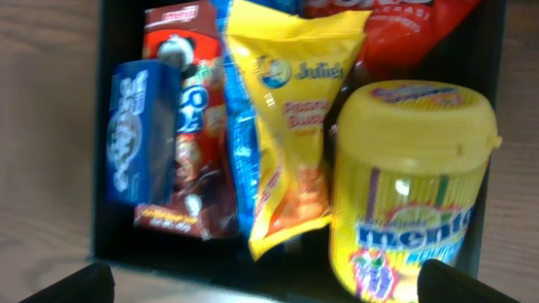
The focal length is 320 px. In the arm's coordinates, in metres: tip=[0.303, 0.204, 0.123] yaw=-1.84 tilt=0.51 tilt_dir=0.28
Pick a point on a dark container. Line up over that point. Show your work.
Dark container: at (290, 278)
Where the gripper would land: (299, 238)
Error right in the picture ≈ -0.005 m
Error up in the picture ≈ -0.022 m
Picture right, in the arm's axes = (cos(yaw), sin(yaw)) = (cos(-1.84), sin(-1.84)) = (-0.266, -0.964)
Picture up, in the arm's axes = (-sin(yaw), cos(yaw)) = (0.964, -0.266)
Move = error right × picture right + error up × picture up = -0.005 × (-0.266, -0.964) + (-0.022) × (0.964, -0.266) = (-0.020, 0.011) m
Target = tip + move = (0.303, 0.204) + (-0.020, 0.011) = (0.283, 0.215) m
Length of the move = √((-0.020)² + 0.011²) = 0.023 m
Lined up before the move (within 0.02 m)? 0.023 ≥ 0.02, so no
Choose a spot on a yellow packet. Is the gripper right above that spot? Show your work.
Yellow packet: at (293, 51)
Where the gripper would land: (299, 238)
Error right in the picture ≈ -0.001 m
Error up in the picture ≈ 0.090 m
Picture right, in the arm's axes = (cos(yaw), sin(yaw)) = (cos(-1.84), sin(-1.84)) = (-0.266, -0.964)
Picture up, in the arm's axes = (-sin(yaw), cos(yaw)) = (0.964, -0.266)
Move = error right × picture right + error up × picture up = -0.001 × (-0.266, -0.964) + 0.090 × (0.964, -0.266) = (0.087, -0.023) m
Target = tip + move = (0.303, 0.204) + (0.087, -0.023) = (0.390, 0.181) m
Length of the move = √(0.087² + (-0.023)²) = 0.090 m
Lined up (within 0.02 m)? 0.090 ≥ 0.02, so no
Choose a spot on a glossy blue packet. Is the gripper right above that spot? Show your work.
Glossy blue packet: at (146, 87)
Where the gripper would land: (299, 238)
Error right in the picture ≈ -0.078 m
Error up in the picture ≈ 0.077 m
Picture right, in the arm's axes = (cos(yaw), sin(yaw)) = (cos(-1.84), sin(-1.84)) = (-0.266, -0.964)
Picture up, in the arm's axes = (-sin(yaw), cos(yaw)) = (0.964, -0.266)
Move = error right × picture right + error up × picture up = -0.078 × (-0.266, -0.964) + 0.077 × (0.964, -0.266) = (0.095, 0.055) m
Target = tip + move = (0.303, 0.204) + (0.095, 0.055) = (0.398, 0.259) m
Length of the move = √(0.095² + 0.055²) = 0.110 m
Lined up (within 0.02 m)? 0.110 ≥ 0.02, so no
